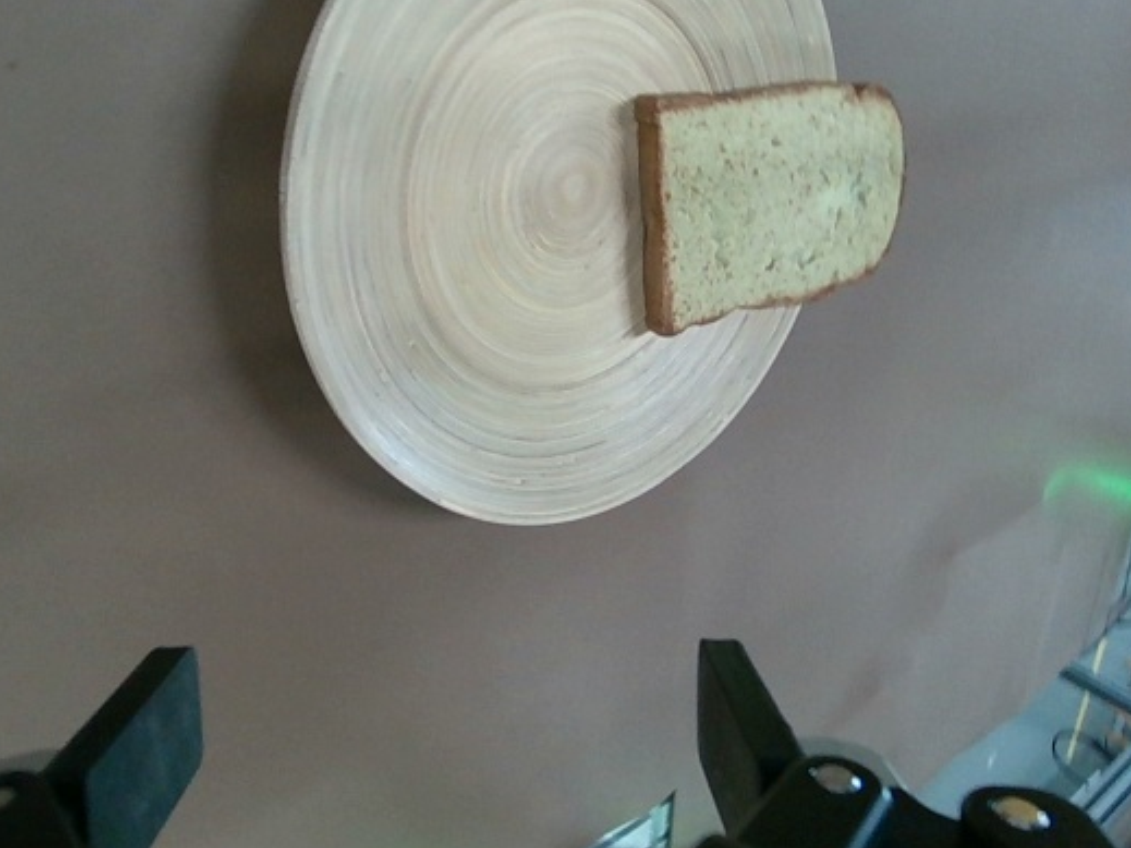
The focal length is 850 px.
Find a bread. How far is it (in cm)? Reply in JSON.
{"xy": [768, 184], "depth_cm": 41.1}
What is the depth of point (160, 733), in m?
0.134
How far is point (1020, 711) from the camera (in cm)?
103.1
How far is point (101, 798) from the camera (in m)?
0.116
